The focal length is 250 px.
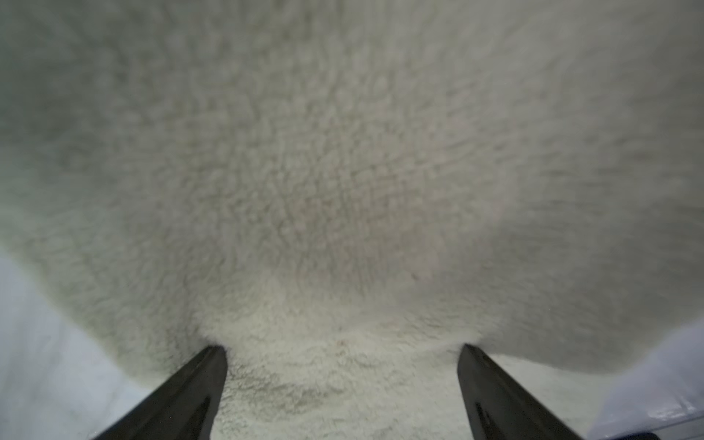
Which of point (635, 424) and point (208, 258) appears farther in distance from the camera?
point (635, 424)

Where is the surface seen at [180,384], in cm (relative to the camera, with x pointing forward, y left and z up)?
(7.3, 4.8, -4.5)

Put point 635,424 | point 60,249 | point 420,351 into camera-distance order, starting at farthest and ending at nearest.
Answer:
point 635,424
point 420,351
point 60,249

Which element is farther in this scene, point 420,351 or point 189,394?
point 420,351

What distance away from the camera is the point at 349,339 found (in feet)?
0.31

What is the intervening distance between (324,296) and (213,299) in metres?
0.04

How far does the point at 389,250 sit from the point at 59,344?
0.473ft

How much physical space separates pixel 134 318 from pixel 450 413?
15.0 cm

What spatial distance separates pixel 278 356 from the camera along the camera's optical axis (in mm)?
97

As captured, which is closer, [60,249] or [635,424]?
[60,249]

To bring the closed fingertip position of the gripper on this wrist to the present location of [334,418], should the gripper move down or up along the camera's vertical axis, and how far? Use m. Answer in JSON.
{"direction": "down", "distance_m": 0.040}

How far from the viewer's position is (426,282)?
3.31 inches

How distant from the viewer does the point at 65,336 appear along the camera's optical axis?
0.10 metres

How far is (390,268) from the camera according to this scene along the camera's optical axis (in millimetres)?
80

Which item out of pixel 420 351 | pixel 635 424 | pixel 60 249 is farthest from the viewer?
pixel 635 424

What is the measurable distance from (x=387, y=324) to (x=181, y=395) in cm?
6.7

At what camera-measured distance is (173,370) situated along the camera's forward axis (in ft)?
0.32

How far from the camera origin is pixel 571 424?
14.0 centimetres

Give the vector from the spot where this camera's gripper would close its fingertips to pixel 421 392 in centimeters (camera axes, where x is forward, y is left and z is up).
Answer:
(2.3, -3.6, -2.6)

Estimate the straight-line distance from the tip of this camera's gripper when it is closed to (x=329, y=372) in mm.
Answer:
14

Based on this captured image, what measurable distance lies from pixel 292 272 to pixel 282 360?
0.04m

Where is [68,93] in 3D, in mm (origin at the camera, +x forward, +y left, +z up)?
(52, 59, 25)

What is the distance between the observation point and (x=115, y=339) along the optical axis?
87 millimetres

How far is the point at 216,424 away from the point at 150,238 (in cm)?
9.7

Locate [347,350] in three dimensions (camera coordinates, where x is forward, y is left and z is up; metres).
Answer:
(0.098, -0.001, -0.048)

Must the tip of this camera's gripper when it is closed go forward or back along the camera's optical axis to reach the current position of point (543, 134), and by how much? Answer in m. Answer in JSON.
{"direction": "back", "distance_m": 0.036}

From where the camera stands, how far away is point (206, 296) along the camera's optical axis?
0.08 m
